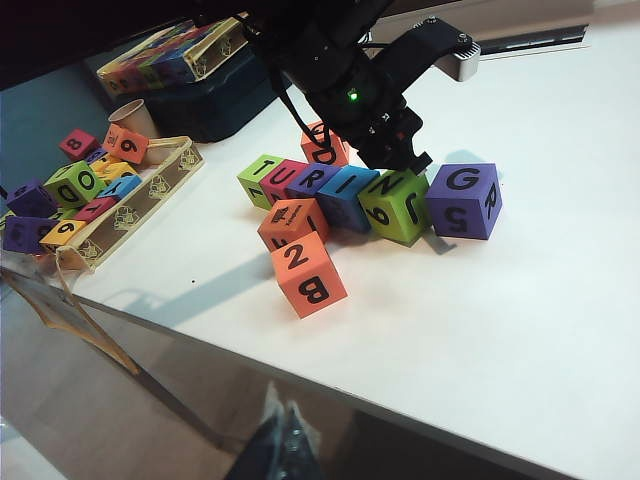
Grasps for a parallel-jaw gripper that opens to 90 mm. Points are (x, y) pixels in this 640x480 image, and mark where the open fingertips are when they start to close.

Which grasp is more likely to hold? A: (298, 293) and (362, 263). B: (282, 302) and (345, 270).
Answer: B

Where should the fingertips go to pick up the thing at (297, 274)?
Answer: [[277, 294], [345, 261]]

